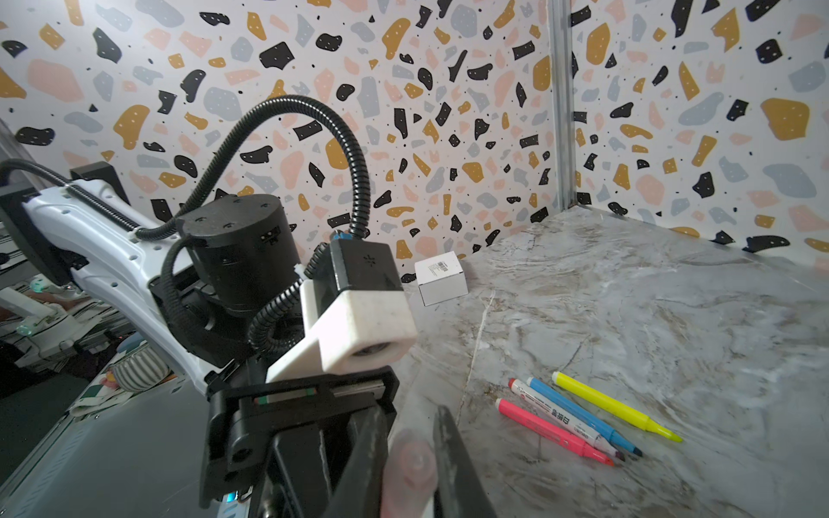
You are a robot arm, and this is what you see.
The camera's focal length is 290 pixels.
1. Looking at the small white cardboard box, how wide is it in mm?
about 88 mm
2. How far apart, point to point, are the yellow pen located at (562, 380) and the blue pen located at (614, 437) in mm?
about 73 mm
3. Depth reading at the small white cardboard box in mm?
about 561 mm
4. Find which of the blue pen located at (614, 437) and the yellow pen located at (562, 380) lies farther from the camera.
the yellow pen
